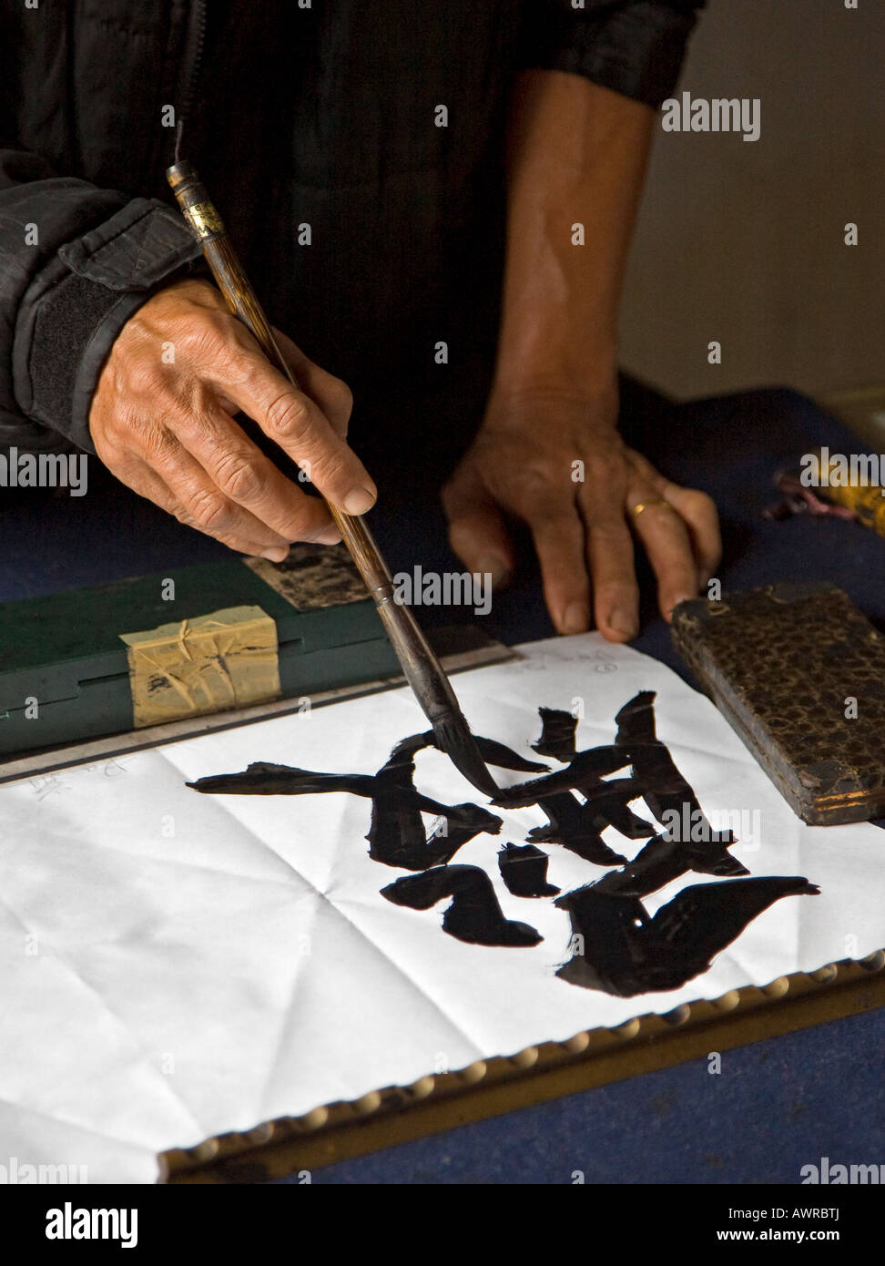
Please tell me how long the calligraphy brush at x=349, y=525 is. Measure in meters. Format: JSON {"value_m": 0.300}
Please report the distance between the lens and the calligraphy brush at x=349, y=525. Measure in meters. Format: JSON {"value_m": 0.789}
